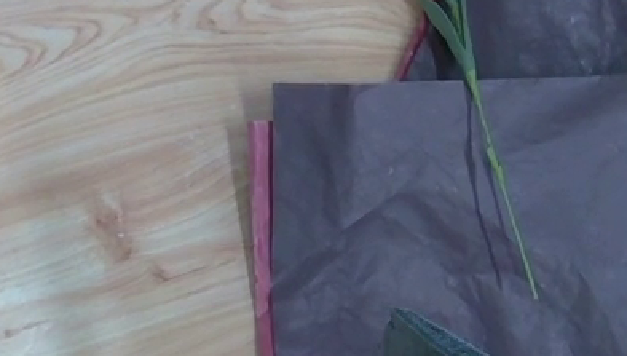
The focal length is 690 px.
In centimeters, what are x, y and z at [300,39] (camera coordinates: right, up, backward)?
(-0.8, 6.9, -35.9)

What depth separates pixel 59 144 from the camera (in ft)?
1.05

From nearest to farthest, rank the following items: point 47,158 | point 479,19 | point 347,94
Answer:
point 47,158
point 347,94
point 479,19

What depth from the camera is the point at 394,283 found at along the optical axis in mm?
346

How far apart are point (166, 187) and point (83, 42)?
82mm

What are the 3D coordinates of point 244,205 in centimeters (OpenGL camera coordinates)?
(-3.4, -1.3, -33.8)

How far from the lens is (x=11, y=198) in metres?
0.31

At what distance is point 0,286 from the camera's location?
0.989ft

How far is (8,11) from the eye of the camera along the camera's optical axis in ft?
1.06

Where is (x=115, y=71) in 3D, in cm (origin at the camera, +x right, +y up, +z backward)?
(-9.7, 5.3, -33.2)

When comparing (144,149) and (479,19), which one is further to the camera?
(479,19)

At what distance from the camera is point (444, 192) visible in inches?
13.94

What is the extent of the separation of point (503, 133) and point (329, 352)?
135 mm

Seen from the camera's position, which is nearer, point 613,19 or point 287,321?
point 287,321

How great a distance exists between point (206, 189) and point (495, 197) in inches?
5.56

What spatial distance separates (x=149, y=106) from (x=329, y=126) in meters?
0.09

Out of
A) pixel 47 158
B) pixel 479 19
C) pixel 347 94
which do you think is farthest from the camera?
pixel 479 19

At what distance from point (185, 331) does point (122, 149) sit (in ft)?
0.30

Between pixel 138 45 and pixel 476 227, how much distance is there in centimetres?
18.8

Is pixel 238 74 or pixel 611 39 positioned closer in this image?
pixel 238 74

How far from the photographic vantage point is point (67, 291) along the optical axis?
1.013 ft

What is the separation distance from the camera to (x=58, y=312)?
1.004ft

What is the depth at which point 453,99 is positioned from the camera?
0.35 m
